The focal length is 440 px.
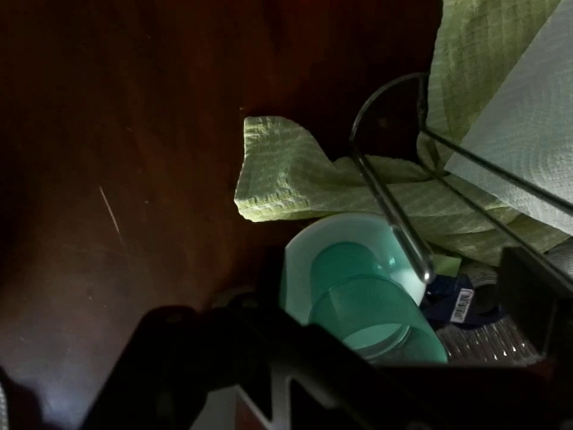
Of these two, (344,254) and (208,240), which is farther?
(208,240)

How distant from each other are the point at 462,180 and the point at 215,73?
0.232 meters

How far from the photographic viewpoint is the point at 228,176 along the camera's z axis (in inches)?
16.15

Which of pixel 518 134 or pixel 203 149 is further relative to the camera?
pixel 203 149

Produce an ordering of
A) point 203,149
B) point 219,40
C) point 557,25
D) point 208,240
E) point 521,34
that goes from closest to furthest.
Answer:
1. point 557,25
2. point 521,34
3. point 219,40
4. point 203,149
5. point 208,240

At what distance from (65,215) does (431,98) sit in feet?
1.149

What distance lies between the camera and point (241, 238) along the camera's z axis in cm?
43.3

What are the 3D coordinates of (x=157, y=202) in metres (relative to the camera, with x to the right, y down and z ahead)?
(-0.120, -0.012, 0.417)

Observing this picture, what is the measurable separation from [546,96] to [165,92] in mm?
307

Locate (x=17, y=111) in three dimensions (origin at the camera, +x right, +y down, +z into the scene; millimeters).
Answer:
(-227, -87, 385)

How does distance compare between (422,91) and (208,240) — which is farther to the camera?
(208,240)

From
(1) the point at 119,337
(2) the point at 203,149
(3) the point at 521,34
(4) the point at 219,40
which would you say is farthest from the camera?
(1) the point at 119,337

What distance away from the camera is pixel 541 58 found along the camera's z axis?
309 millimetres

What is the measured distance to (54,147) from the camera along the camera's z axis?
1.301 ft

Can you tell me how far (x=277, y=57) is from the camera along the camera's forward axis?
374mm

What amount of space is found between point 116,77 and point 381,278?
274 mm

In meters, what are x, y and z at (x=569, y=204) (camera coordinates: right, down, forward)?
(0.238, -0.009, 0.355)

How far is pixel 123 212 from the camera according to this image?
42.0 cm

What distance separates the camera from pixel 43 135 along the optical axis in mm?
393

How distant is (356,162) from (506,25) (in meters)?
0.155

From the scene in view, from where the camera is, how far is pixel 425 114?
393 mm

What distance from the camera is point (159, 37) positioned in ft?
1.205

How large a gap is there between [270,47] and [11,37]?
20.6cm
